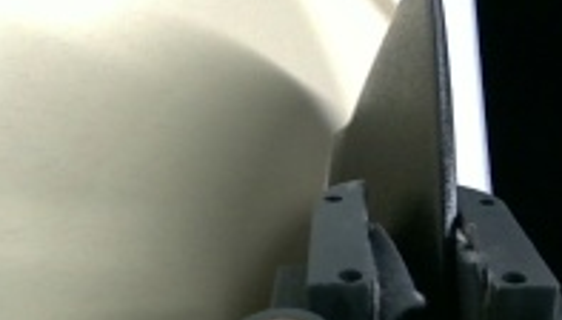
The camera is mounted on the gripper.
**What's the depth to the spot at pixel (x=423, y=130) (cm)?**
About 11.6cm

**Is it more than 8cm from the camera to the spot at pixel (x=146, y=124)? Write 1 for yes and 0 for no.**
1

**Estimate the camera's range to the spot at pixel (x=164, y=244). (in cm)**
About 15.8cm

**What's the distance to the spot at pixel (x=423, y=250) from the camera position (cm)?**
About 9.8cm

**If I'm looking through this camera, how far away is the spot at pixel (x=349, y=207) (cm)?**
About 10.8cm

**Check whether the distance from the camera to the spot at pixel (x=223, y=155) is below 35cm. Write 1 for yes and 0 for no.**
1

